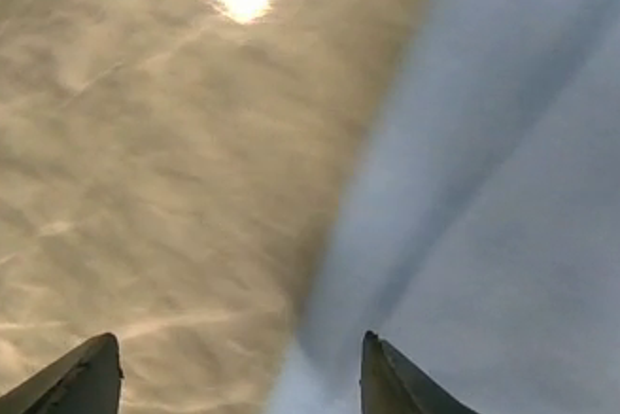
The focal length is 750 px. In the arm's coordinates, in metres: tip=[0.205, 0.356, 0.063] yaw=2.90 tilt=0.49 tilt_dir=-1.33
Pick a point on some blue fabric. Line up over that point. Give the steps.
Blue fabric: pixel (594, 227)
Where the gripper would land: (286, 260)
Offset right in the picture ~ 0.071 m
Offset up in the picture ~ 0.016 m
Picture right, in the arm's axes = (cos(yaw), sin(yaw)) = (cos(2.90), sin(2.90)) = (-0.971, 0.239)
Picture up, in the arm's axes = (-sin(yaw), cos(yaw)) = (-0.239, -0.971)
Move = offset right * picture right + offset up * picture up = 0.071 * (-0.971, 0.239) + 0.016 * (-0.239, -0.971) = (-0.073, 0.001) m
New position = tip + move = (0.205, 0.356) + (-0.073, 0.001) = (0.132, 0.357) m
Distance to move = sqrt((-0.073)**2 + 0.001**2) = 0.073 m
Lined up before moving (within 0.02 m)? 0.073 >= 0.02, so no
